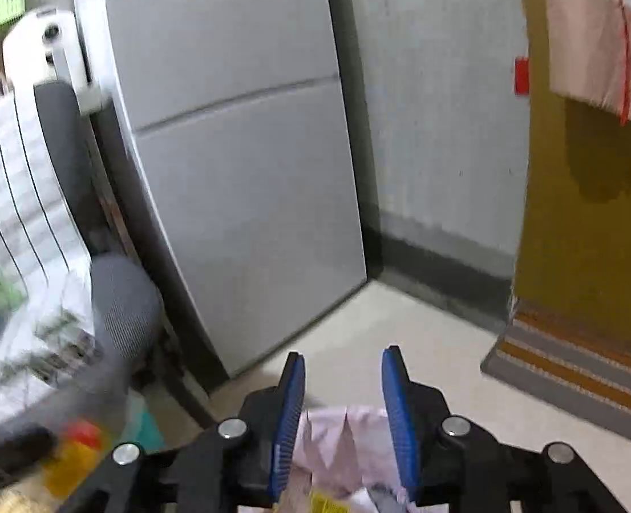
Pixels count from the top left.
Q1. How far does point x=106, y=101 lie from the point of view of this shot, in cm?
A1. 57.3 cm

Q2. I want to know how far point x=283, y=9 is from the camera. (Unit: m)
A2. 0.597 m

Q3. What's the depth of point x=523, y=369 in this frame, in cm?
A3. 66.2 cm

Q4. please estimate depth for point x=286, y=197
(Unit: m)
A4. 0.757 m

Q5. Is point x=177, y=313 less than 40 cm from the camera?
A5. Nope

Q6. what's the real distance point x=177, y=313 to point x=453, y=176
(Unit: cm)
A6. 72.0 cm

